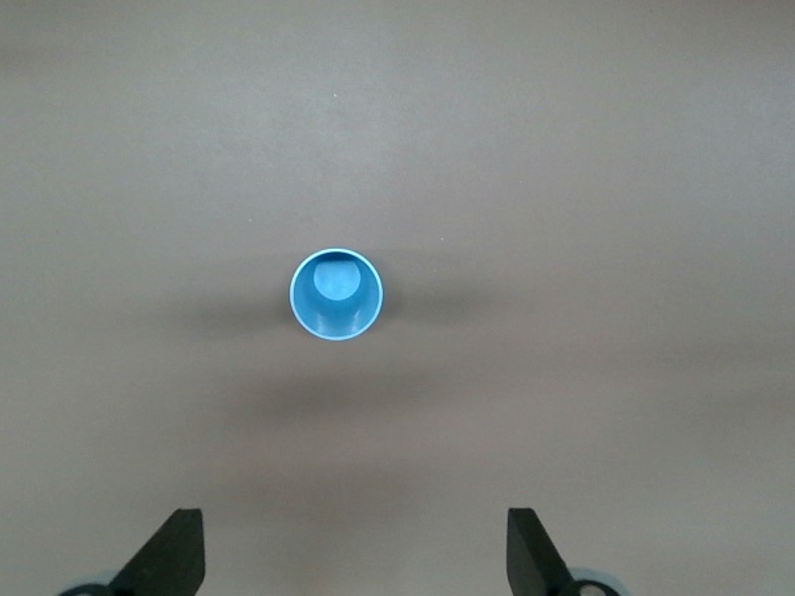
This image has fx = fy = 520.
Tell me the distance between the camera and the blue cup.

Approximately 53.0 cm.

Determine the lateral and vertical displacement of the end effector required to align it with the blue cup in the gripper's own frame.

Jog 4.4 cm left and 6.9 cm up.

